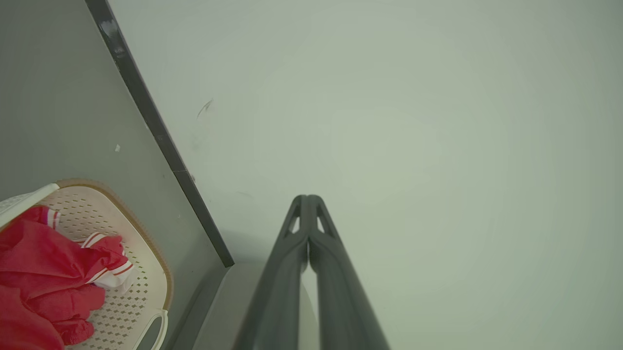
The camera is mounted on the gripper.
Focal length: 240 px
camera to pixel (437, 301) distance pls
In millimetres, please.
Its depth is about 806mm.
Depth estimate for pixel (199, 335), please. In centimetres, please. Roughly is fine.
Its depth is about 53cm.
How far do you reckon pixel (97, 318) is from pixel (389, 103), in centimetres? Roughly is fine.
Roughly 67cm in a straight line.
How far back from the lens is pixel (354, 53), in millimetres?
That's 457mm.
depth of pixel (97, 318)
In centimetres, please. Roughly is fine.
That's 39cm.
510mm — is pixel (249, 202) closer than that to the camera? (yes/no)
no
